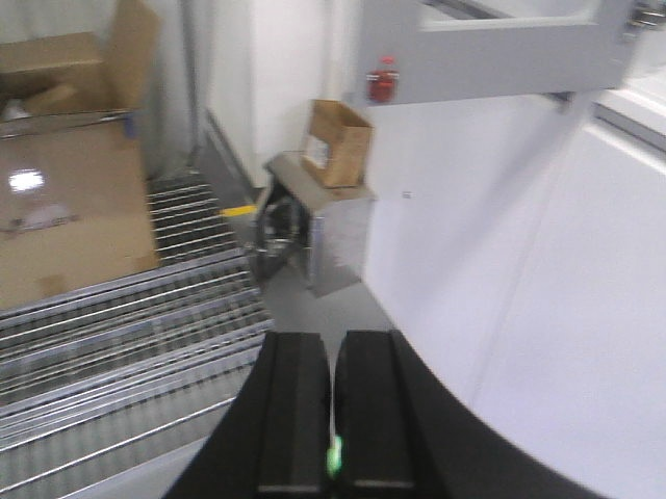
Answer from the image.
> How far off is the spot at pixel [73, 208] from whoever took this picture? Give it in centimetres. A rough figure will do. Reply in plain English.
The camera is separated from the spot at pixel [73, 208] by 121 cm.
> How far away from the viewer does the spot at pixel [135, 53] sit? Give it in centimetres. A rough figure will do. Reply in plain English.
The spot at pixel [135, 53] lies at roughly 119 cm from the camera.
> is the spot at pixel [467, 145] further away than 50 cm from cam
Yes.
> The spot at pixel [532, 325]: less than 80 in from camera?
Yes.
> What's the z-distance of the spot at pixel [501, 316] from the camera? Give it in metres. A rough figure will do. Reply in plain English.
The distance from the camera to the spot at pixel [501, 316] is 1.09 m.
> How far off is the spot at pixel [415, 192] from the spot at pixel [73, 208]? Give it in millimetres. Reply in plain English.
In the real scene, the spot at pixel [73, 208] and the spot at pixel [415, 192] are separated by 826 mm, point to point.
